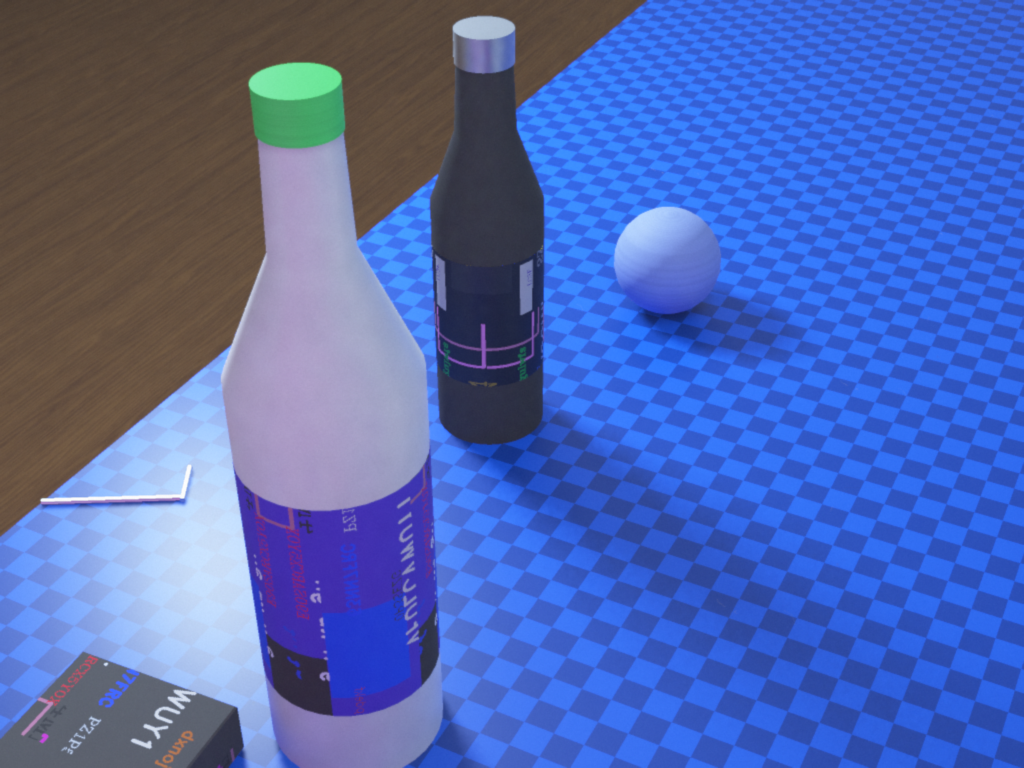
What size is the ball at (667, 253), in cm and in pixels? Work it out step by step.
Physical size ~ 6.5 cm
Endpoints: (667, 207), (667, 313)
Size in pixels = 313 - 207 = 106 px
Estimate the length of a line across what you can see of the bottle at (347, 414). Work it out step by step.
Physical size ~ 7.3 cm
Endpoints: (227, 421), (427, 411)
Size in pixels = sqrt((427 - 227)**2 + (421 - 411)**2) = 200 px
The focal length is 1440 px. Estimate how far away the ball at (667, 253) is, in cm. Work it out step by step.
Depth = focal length * physical size / size in pixels = 1440 * 6.5 / 106 = 88.3 cm
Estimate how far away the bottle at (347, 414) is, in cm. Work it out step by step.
Depth = focal length * physical size / size in pixels = 1440 * 7.3 / 200 = 52.6 cm
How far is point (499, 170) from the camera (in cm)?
71.6
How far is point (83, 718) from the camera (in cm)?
60.5
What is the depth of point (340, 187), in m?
0.483
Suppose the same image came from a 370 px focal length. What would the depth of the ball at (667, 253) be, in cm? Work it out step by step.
Depth = focal length * physical size / size in pixels = 370 * 6.5 / 106 = 22.7 cm
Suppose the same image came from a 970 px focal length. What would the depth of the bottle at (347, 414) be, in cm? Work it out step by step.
Depth = focal length * physical size / size in pixels = 970 * 7.3 / 200 = 35.4 cm
